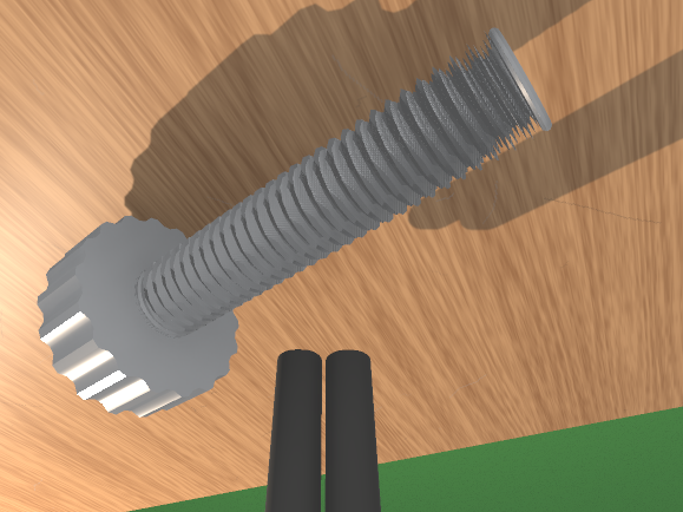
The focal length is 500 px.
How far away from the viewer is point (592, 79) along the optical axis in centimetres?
10.9

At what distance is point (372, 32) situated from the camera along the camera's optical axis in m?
0.101

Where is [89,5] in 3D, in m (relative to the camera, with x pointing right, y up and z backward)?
(-0.050, 0.049, -0.096)

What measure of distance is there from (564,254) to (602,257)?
0.037ft

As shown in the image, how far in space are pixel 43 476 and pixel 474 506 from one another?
8.156 feet

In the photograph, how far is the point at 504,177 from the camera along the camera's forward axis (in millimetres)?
127

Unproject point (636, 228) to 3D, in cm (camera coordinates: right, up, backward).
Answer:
(8.0, 0.8, -13.9)

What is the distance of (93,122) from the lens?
11.3 cm

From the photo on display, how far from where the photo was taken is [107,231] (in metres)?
0.115

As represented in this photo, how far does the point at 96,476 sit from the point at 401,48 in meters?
0.256

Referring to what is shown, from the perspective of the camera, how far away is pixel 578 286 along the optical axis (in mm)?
155

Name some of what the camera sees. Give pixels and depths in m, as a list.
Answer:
- bolt (156, 307): 0.111 m

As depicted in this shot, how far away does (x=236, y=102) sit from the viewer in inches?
4.36

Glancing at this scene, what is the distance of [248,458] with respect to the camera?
9.34 inches
